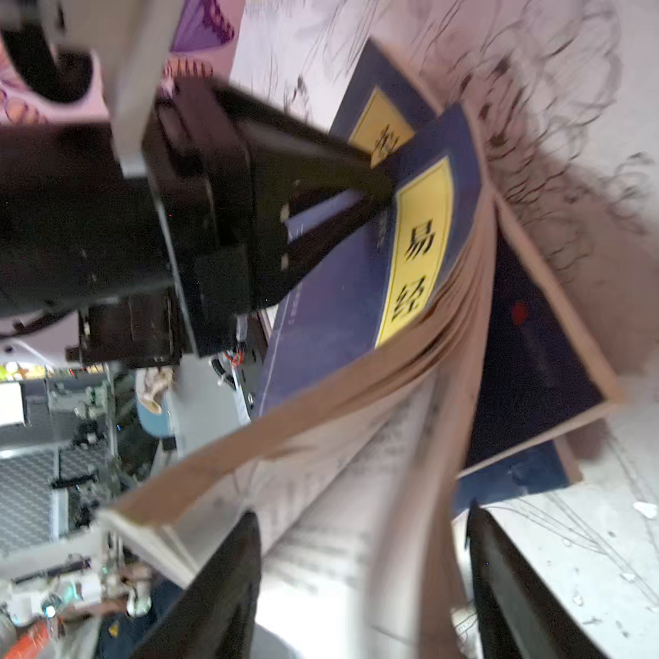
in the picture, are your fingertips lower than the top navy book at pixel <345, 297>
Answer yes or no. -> yes
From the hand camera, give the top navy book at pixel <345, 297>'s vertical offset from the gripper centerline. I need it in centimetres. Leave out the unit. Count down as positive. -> -1.0
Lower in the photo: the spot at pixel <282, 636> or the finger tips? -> the spot at pixel <282, 636>
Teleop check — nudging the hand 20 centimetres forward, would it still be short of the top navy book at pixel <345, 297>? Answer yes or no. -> no
